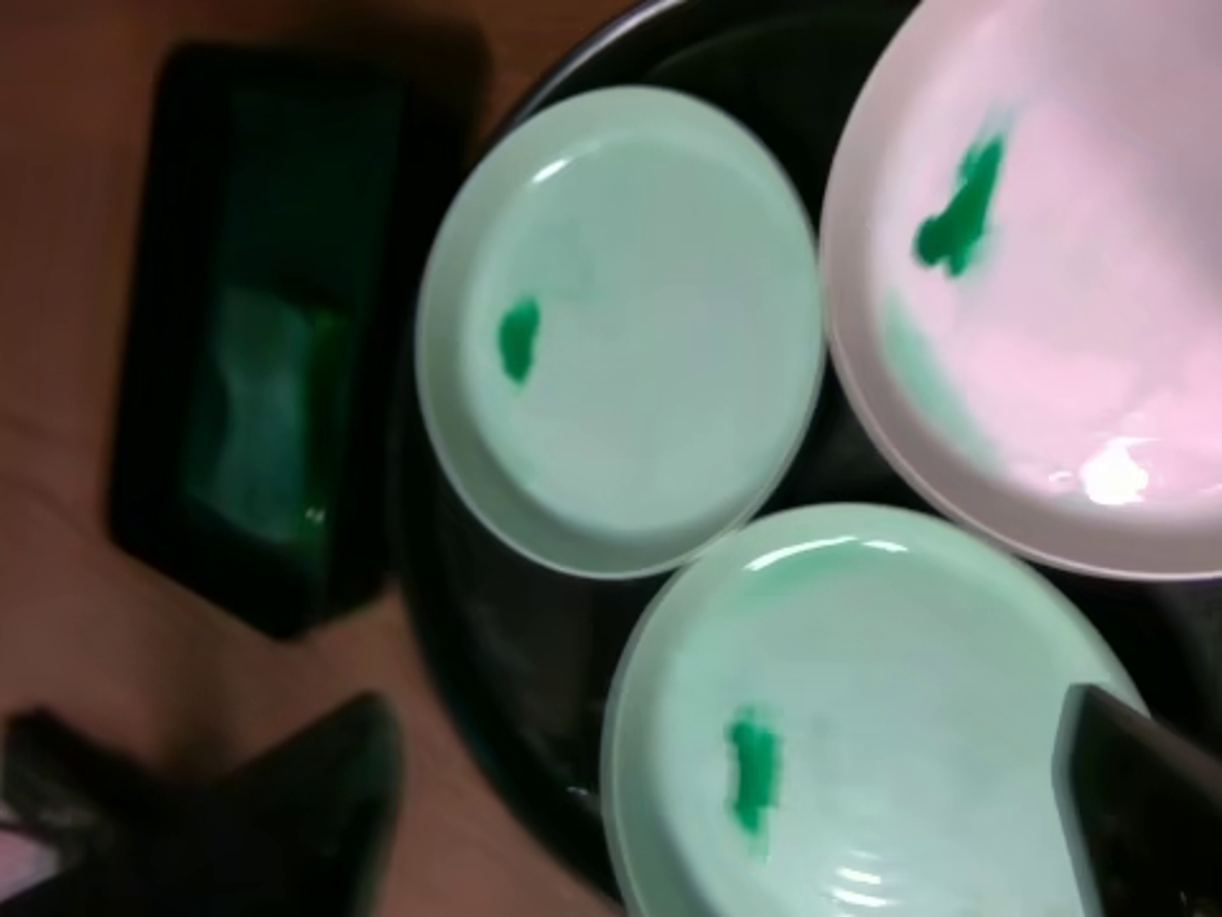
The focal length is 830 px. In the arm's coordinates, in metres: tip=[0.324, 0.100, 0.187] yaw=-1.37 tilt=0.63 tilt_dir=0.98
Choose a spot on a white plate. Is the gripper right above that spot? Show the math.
White plate: at (1185, 380)
Going straight down, the gripper lands at: (979, 577)
Gap right in the picture ≈ 0.054 m
Gap up in the picture ≈ 0.058 m
Picture right, in the arm's axes = (cos(yaw), sin(yaw)) = (cos(-1.37), sin(-1.37)) = (0.199, -0.980)
Picture up, in the arm's axes = (-sin(yaw), cos(yaw)) = (0.980, 0.199)
Move = gap right × picture right + gap up × picture up = 0.054 × (0.199, -0.980) + 0.058 × (0.980, 0.199) = (0.068, -0.041) m
Target = tip + move = (0.324, 0.100) + (0.068, -0.041) = (0.392, 0.059) m
Length of the move = √(0.068² + (-0.041)²) = 0.079 m
Lined up (within 0.02 m)? 0.079 ≥ 0.02, so no
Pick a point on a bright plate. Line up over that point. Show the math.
Bright plate: at (625, 322)
Going straight down, the gripper lands at: (979, 577)
Gap right in the picture ≈ -0.141 m
Gap up in the picture ≈ 0.089 m
Picture right, in the arm's axes = (cos(yaw), sin(yaw)) = (cos(-1.37), sin(-1.37)) = (0.199, -0.980)
Picture up, in the arm's axes = (-sin(yaw), cos(yaw)) = (0.980, 0.199)
Move = gap right × picture right + gap up × picture up = -0.141 × (0.199, -0.980) + 0.089 × (0.980, 0.199) = (0.059, 0.156) m
Target = tip + move = (0.324, 0.100) + (0.059, 0.156) = (0.383, 0.256) m
Length of the move = √(0.059² + 0.156²) = 0.167 m
Lined up before the move (within 0.02 m)? 0.167 ≥ 0.02, so no
